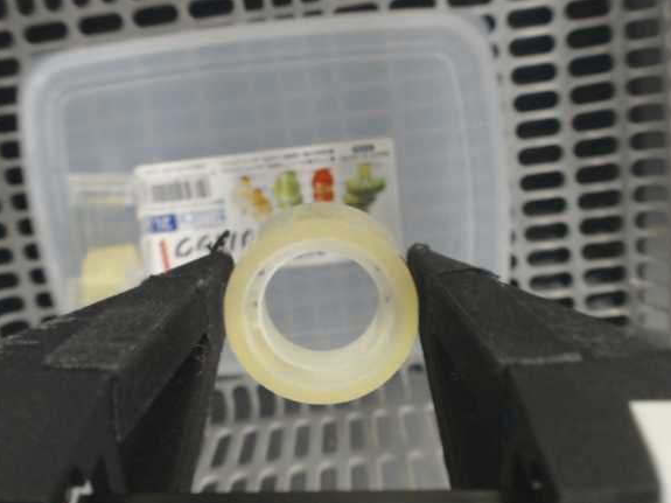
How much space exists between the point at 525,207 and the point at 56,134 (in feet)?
0.802

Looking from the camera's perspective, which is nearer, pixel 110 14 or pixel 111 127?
pixel 111 127

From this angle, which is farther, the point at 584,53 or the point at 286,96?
the point at 584,53

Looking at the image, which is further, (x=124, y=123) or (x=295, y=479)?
(x=295, y=479)

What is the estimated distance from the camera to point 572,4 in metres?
0.383

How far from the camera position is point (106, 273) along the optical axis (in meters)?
0.306

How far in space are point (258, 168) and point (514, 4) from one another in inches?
6.50

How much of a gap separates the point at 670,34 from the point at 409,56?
5.70 inches

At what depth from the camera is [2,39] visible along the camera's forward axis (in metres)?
0.394

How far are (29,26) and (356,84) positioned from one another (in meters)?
0.193

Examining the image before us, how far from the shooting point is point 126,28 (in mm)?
387

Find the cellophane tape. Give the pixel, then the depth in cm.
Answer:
[321, 304], 34.4 cm

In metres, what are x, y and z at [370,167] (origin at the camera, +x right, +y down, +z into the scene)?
(0.015, -0.037, 0.324)

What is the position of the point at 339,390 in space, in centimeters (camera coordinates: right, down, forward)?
(0.1, 3.0, 16.1)

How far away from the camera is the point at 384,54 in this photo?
1.025 ft

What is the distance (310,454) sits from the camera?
0.409 meters

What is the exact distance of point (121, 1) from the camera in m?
0.382

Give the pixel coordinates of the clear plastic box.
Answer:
(267,113)

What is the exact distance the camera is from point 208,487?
0.406 metres
